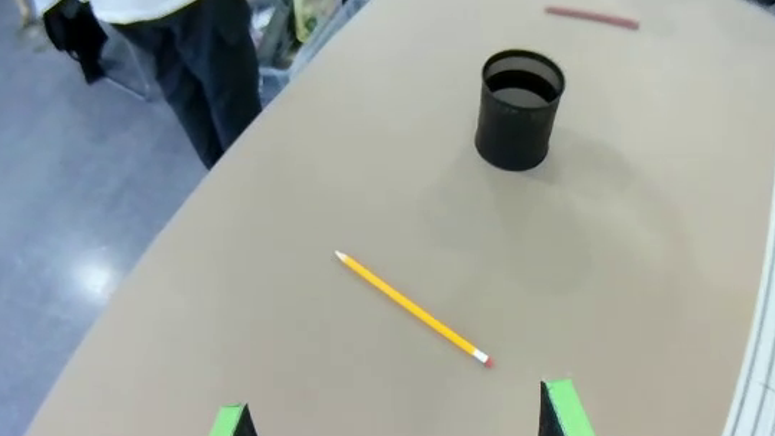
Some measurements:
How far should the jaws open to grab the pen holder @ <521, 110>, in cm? 7.4 cm.
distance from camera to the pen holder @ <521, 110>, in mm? 458 mm.
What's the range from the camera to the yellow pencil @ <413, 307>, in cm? 47.6 cm.
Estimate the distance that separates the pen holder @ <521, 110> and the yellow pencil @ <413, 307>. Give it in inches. 8.2 in.
